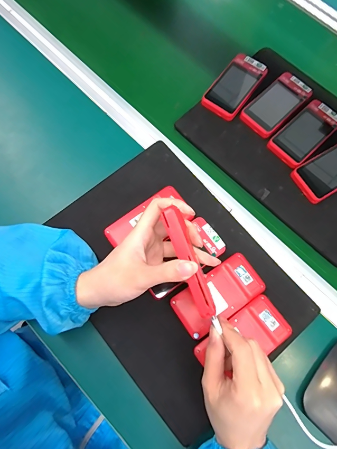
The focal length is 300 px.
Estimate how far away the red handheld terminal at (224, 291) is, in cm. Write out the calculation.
Endpoints: (181, 322), (254, 269)
True size ≈ 12.0 cm
Size in pixels = √((254 - 181)² + (322 - 269)²) = 90 px
Depth = focal length · true size / size in pixels = 300 · 12.0 / 90 = 40.0 cm
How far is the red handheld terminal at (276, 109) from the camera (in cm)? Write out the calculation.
Endpoints: (251, 129), (300, 80)
True size ≈ 11.6 cm
Size in pixels = √((300 - 251)² + (129 - 80)²) = 69 px
Depth = focal length · true size / size in pixels = 300 · 11.6 / 69 = 50.4 cm
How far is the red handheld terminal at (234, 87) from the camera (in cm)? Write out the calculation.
Endpoints: (254, 59), (214, 113)
True size ≈ 11.5 cm
Size in pixels = √((254 - 214)² + (113 - 59)²) = 67 px
Depth = focal length · true size / size in pixels = 300 · 11.5 / 67 = 51.5 cm
